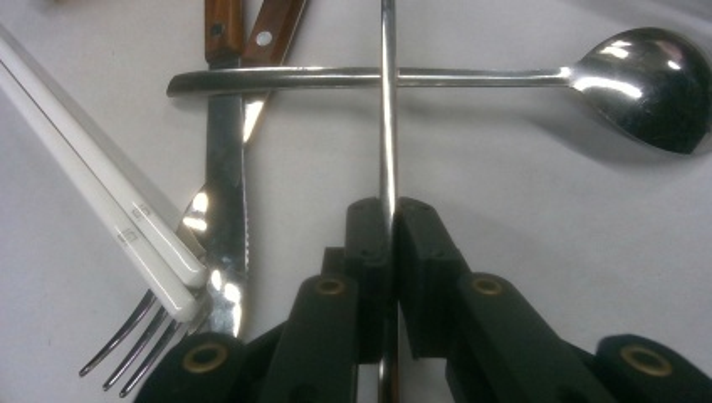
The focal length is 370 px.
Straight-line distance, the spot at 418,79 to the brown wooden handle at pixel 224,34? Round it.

0.08 m

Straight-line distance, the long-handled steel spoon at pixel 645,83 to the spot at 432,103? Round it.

0.06 m

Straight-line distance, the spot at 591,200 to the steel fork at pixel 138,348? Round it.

0.15 m

